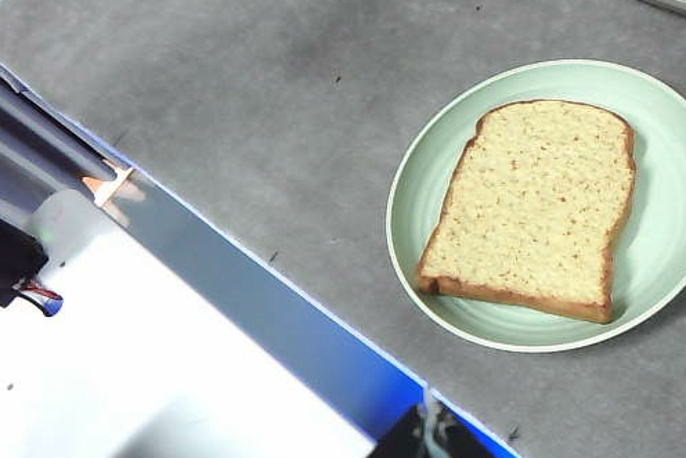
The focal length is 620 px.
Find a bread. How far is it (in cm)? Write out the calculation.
Position in the image: (537, 204)
Opposite edges: (449, 188), (626, 219)
Span in pixels = sqrt((626 - 449)**2 + (219 - 188)**2) = 180 px
True span ~ 11.0 cm
Distance from the camera = focal length * true span / span in pixels = 620 * 11.0 / 180 = 37.9 cm
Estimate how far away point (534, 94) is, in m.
0.42
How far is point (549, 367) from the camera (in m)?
0.36
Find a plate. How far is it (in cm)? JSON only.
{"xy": [665, 240], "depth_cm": 36.1}
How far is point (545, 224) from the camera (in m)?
0.37
